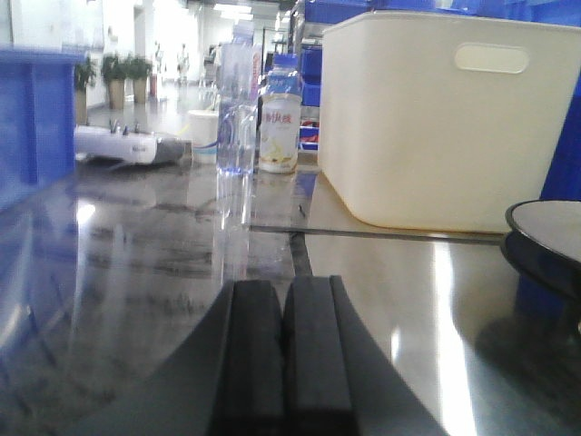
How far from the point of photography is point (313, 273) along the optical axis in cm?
37.3

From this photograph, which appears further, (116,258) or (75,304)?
(116,258)

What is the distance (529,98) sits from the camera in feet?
1.492

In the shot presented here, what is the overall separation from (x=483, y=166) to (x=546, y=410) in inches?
11.51

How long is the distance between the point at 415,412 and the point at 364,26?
461 millimetres

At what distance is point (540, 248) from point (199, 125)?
549 millimetres

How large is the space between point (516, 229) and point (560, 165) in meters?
0.222

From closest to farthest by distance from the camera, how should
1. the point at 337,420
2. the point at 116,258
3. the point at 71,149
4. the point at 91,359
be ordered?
the point at 337,420 < the point at 91,359 < the point at 116,258 < the point at 71,149

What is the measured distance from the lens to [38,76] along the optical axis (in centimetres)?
45.3

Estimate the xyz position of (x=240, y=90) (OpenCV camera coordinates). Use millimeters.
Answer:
(-55, -142, 588)

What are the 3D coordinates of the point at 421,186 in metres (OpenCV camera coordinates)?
(0.150, -0.012, 0.479)

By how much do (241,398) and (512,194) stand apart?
1.619ft

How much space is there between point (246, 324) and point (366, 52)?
0.429 meters

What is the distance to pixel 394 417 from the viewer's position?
0.066 meters

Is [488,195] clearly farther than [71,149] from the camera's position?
No

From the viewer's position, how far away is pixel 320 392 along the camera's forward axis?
0.072 meters

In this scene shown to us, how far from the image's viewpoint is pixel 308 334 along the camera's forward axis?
8.6 centimetres

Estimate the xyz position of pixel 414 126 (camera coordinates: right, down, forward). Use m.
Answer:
(0.136, -0.073, 0.460)

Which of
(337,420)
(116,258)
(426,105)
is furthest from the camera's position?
(426,105)

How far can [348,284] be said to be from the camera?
1.179 feet

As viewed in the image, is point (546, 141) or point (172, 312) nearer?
point (172, 312)

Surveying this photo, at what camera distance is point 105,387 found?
0.737 feet

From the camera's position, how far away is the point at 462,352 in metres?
0.280
